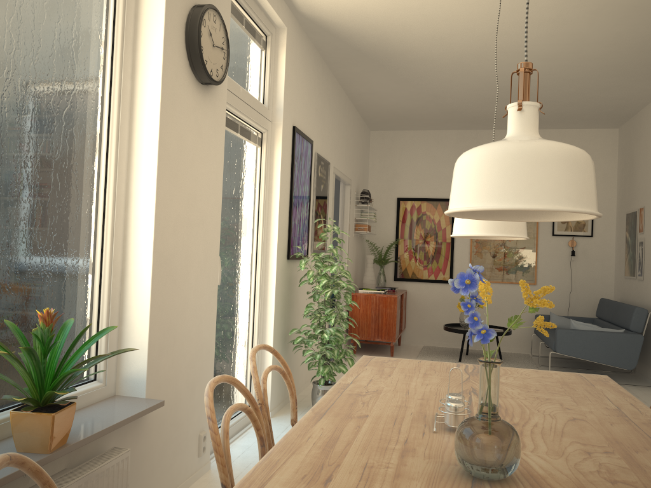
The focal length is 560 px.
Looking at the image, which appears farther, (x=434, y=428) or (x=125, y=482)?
(x=125, y=482)

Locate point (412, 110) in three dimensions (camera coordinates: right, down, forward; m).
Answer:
(1.03, -1.53, 6.67)

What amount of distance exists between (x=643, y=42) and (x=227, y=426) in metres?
4.51

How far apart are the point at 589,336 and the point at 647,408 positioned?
427cm

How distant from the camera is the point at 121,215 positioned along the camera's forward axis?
2.35 m

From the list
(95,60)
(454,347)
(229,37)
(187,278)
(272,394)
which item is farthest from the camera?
(454,347)

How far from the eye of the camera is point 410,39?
4.51 metres

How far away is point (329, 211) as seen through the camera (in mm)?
5516

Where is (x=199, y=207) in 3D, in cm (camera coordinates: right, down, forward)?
(-61, -16, 275)

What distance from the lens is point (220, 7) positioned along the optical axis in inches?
114

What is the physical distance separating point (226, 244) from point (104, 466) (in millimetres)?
1654

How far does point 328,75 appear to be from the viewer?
5.29 meters

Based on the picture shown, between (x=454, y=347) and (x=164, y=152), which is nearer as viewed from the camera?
(x=164, y=152)

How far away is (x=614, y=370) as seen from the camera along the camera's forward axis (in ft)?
20.7

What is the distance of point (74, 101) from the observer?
2.09 m

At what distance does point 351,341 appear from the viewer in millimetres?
6501

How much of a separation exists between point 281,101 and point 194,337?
6.38ft

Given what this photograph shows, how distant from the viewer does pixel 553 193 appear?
768mm

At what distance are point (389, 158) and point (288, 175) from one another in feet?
12.6

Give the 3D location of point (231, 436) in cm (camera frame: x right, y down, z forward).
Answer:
(-58, 120, 346)

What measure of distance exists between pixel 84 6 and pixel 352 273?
5.05m

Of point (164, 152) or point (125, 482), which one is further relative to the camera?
point (164, 152)

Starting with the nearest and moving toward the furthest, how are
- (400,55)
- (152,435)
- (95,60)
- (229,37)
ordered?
(95,60) < (152,435) < (229,37) < (400,55)
